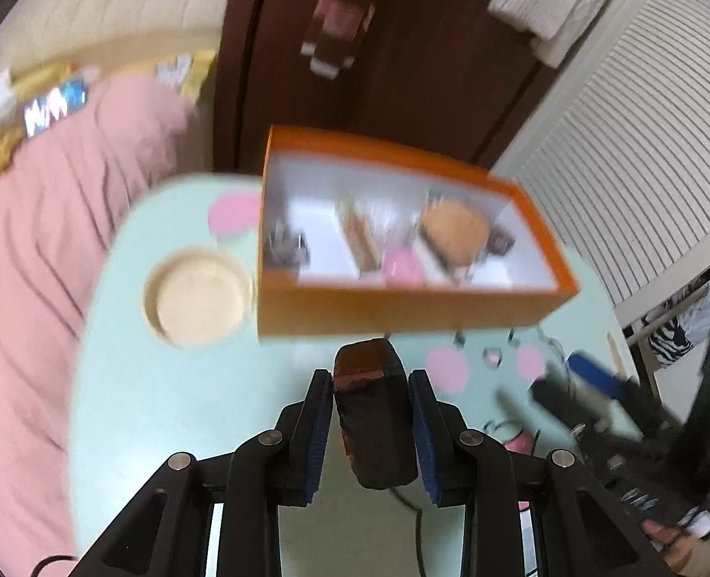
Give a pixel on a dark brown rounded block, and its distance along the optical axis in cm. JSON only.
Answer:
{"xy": [375, 419], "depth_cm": 9.7}

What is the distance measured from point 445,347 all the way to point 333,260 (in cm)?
10.5

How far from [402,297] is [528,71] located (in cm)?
77.1

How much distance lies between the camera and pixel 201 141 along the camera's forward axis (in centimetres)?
54.4

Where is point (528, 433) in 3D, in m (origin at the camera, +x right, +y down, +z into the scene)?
(0.137, 0.114, 0.196)

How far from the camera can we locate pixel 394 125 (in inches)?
27.36

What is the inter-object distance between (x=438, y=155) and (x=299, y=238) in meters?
0.725

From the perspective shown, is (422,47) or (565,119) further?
(565,119)

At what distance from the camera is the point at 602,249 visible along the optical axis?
51.3 centimetres

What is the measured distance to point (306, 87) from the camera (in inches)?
23.00

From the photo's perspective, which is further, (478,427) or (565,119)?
(565,119)

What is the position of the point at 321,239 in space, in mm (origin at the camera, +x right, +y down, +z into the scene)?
(-26, -38, 232)

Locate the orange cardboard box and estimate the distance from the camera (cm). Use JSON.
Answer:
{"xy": [395, 312], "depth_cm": 18.2}

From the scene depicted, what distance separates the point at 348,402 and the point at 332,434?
0.077 meters

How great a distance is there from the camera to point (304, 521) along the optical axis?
129 mm

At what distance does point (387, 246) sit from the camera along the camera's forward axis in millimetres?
232

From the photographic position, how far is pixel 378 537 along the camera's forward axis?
132 mm

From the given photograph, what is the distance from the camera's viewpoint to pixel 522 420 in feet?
0.661

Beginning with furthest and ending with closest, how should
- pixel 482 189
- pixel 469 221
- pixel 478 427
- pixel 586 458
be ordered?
pixel 482 189
pixel 469 221
pixel 478 427
pixel 586 458
